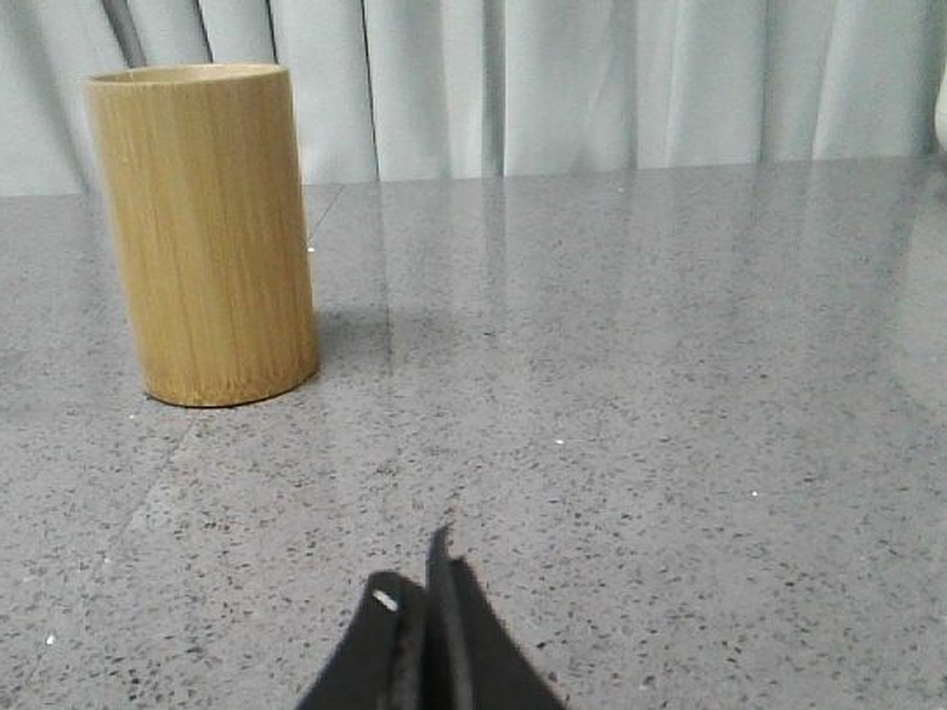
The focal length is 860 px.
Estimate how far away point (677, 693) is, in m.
0.21
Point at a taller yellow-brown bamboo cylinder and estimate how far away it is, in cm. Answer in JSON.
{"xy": [204, 232], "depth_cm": 33.2}
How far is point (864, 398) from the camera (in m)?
0.34
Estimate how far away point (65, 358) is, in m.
0.43
